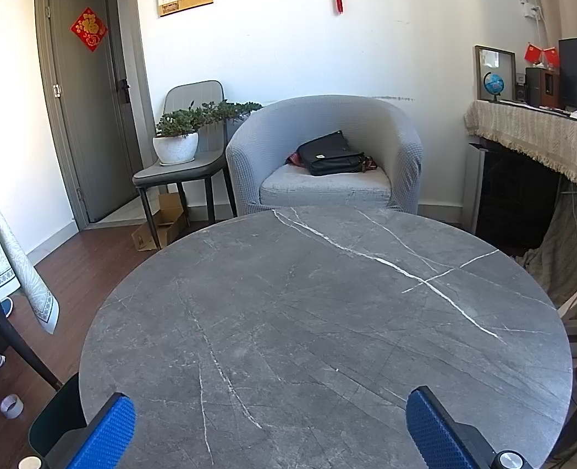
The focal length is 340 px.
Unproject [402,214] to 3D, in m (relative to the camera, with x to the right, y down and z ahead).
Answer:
(0.172, -0.033, 0.492)

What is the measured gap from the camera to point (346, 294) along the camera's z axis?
12.33 inches

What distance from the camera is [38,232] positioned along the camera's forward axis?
183.5cm

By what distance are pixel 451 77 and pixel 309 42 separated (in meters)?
0.727

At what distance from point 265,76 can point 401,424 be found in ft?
5.656

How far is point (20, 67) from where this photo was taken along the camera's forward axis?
60.15 inches

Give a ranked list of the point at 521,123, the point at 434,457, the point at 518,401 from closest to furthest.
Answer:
the point at 434,457 → the point at 518,401 → the point at 521,123

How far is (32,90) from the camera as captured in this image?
65.82 inches

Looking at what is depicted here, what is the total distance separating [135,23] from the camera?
155.0 centimetres

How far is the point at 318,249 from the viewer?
0.404 metres

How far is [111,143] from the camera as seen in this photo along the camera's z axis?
2.457 metres

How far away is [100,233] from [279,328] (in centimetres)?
223.0

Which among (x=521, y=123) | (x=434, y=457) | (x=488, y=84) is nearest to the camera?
(x=434, y=457)

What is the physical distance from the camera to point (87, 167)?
2234 millimetres

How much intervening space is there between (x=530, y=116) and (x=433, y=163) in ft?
2.381

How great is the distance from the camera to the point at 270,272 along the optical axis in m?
0.360

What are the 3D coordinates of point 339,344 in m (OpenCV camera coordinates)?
(0.041, 0.085, 0.251)

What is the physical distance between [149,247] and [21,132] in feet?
4.141

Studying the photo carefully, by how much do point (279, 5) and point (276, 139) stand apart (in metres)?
0.768

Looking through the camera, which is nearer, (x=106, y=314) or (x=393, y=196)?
(x=106, y=314)

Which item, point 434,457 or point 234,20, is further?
point 234,20

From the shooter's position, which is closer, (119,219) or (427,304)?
(427,304)

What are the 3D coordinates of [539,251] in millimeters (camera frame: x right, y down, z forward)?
(1186, 21, 1278)
